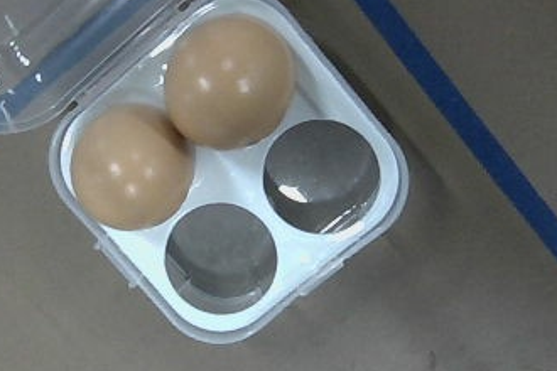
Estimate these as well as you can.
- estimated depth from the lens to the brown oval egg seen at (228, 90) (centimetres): 24.1
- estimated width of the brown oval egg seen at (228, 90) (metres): 0.040
